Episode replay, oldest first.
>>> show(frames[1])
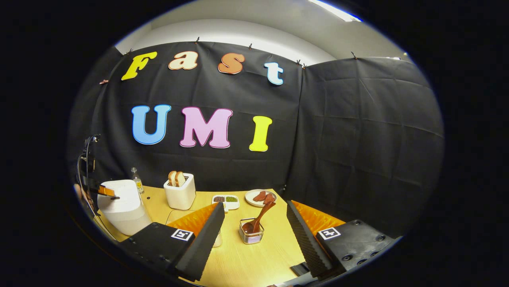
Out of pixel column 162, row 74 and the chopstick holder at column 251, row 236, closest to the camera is the chopstick holder at column 251, row 236.
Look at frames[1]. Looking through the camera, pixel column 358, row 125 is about 0.720 m away.
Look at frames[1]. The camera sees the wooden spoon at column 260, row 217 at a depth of 0.415 m.
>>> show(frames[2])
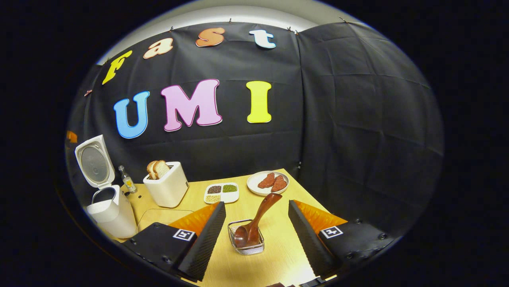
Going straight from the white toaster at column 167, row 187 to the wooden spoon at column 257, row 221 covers 0.378 m.
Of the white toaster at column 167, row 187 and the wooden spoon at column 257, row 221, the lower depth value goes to the wooden spoon.
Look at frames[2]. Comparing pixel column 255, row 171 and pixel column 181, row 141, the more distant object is pixel column 255, row 171.
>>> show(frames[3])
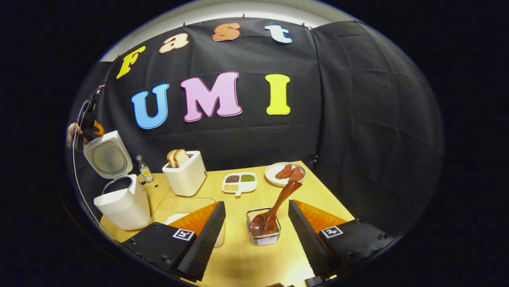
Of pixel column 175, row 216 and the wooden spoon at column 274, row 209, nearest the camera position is the wooden spoon at column 274, row 209.
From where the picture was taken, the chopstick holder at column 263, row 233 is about 0.225 m away.
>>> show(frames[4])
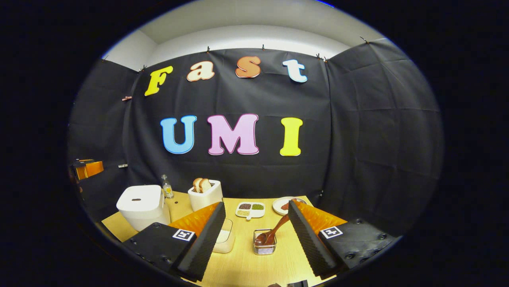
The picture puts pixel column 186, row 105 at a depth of 0.839 m.
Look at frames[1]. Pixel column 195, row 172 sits 0.840 m from the camera.
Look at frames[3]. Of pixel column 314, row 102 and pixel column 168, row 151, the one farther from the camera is pixel column 314, row 102.
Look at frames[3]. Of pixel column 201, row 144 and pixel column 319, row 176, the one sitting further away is pixel column 319, row 176.
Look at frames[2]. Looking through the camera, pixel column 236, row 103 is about 0.725 m away.
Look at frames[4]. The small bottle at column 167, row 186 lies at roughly 0.665 m from the camera.
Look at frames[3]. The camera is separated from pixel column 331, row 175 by 0.838 m.
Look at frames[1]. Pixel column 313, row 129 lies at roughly 1.054 m from the camera.
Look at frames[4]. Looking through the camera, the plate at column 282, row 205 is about 0.658 m away.
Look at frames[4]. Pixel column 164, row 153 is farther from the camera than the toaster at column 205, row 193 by 0.278 m.
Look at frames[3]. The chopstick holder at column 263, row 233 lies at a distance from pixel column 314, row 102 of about 0.936 m.
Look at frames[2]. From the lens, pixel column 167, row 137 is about 0.628 m away.
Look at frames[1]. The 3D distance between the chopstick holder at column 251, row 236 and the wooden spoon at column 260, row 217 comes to 0.095 m.
